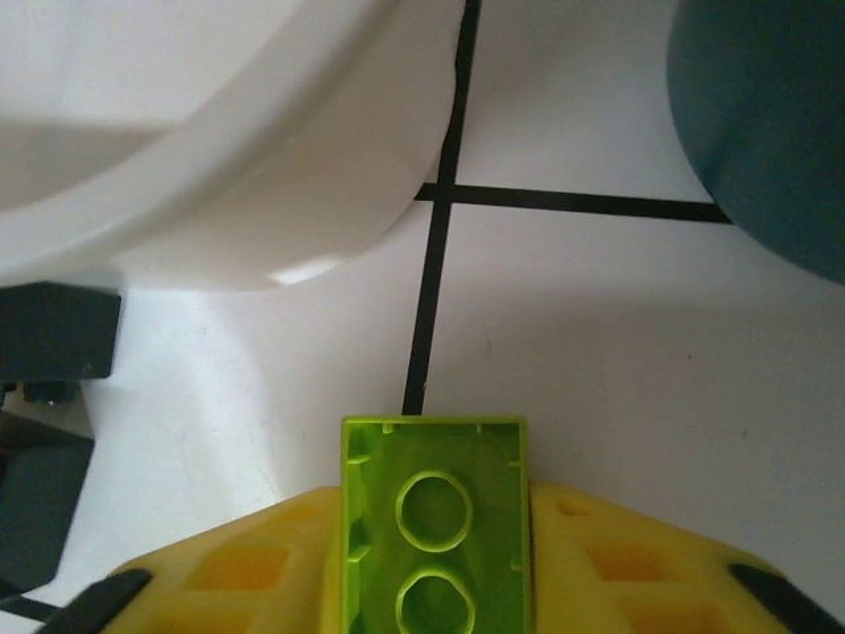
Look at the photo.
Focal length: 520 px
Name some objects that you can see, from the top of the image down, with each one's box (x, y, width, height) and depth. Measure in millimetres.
1. dark teal bowl: [668, 0, 177, 283], 59 mm
2. black plastic part: [0, 283, 121, 100], 100 mm
3. black plastic part: [22, 380, 57, 25], 106 mm
4. black plastic part: [0, 413, 94, 187], 104 mm

